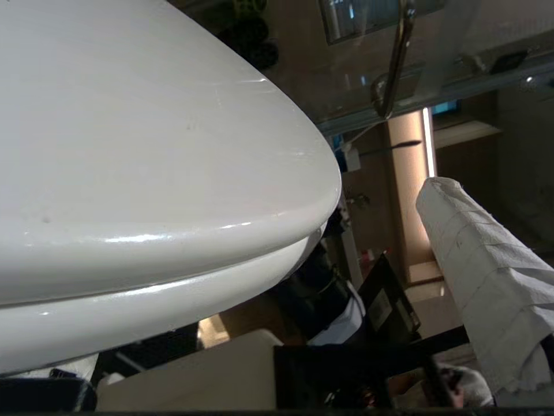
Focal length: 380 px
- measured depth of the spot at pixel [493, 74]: 99.6 centimetres
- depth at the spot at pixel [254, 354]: 35.6 centimetres
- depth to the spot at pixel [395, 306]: 101.7 centimetres
